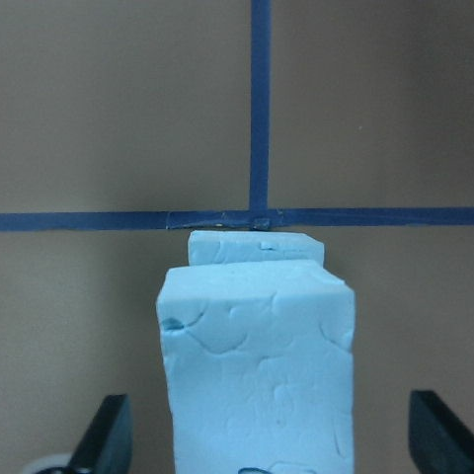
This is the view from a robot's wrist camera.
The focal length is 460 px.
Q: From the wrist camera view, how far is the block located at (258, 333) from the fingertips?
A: 0.024 m
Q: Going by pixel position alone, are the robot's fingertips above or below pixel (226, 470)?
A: above
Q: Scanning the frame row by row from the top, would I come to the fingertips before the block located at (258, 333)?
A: no
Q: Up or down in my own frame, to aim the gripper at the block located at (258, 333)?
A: up
